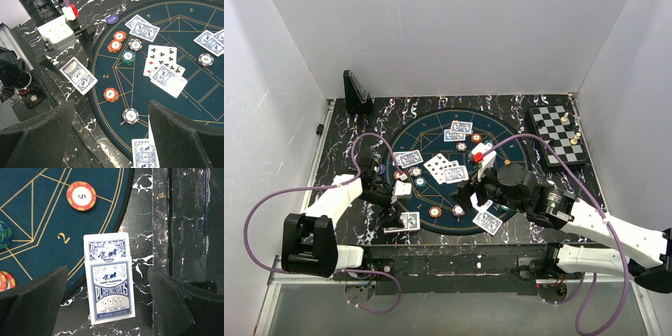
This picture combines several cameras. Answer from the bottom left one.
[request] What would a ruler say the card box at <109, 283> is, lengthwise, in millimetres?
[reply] 124 millimetres or so.
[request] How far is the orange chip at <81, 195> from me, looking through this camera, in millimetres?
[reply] 190 millimetres.
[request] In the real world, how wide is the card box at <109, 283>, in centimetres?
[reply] The card box at <109, 283>: about 6.4 centimetres.
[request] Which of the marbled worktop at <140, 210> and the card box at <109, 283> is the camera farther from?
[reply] Farther: the marbled worktop
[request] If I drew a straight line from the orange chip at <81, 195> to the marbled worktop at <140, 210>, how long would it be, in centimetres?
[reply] They're about 9.3 centimetres apart.
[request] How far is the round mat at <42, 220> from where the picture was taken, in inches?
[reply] The round mat at <42, 220> sits about 7.5 inches away.
